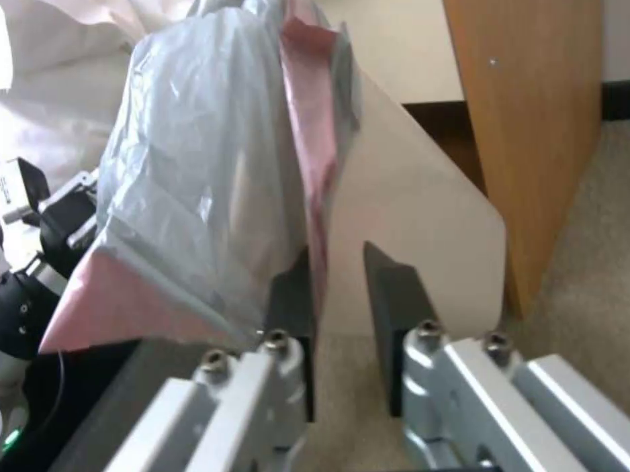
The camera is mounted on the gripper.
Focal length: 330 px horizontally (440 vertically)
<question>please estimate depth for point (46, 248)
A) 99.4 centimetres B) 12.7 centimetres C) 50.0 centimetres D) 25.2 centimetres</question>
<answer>D</answer>
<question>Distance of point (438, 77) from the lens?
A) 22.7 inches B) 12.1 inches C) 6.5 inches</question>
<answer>B</answer>
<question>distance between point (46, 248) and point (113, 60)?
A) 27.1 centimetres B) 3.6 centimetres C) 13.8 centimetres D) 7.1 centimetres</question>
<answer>A</answer>
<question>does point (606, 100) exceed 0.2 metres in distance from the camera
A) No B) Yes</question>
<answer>B</answer>
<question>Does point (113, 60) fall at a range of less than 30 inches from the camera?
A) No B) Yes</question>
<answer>B</answer>
